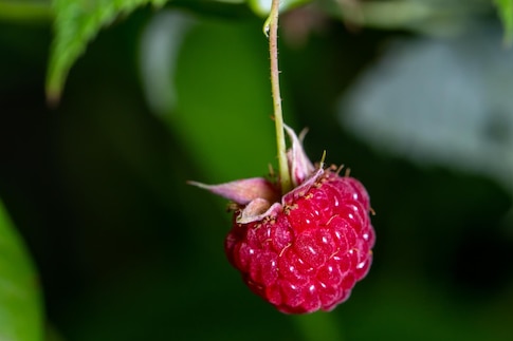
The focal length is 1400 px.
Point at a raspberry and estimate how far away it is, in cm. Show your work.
Location: (300, 235)
Opposite edges: (260, 178), (343, 301)
Size in the image = sqrt((343 - 260)^2 + (301 - 178)^2) = 148 px
Physical size ≈ 1.6 cm
Depth = focal length * physical size / size in the image = 1400 * 1.6 / 148 = 15.1 cm
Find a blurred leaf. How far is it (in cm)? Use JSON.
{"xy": [484, 103], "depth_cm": 24.4}
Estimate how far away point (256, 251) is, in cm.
15.2
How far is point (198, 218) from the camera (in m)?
0.296
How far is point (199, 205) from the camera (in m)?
0.294
